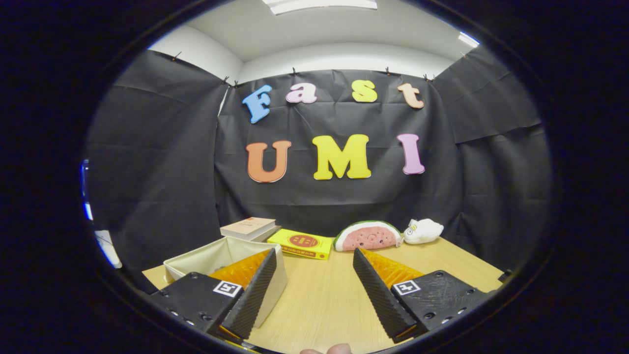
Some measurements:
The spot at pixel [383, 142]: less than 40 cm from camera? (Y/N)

N

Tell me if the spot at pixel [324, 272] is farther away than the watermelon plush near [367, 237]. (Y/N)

N

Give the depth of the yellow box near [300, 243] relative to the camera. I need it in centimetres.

60.9 cm or so.

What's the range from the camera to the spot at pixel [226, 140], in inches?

Around 40.5 in.

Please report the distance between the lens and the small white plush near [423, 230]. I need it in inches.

Depth: 22.0 in.

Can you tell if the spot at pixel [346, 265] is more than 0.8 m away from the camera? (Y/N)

N

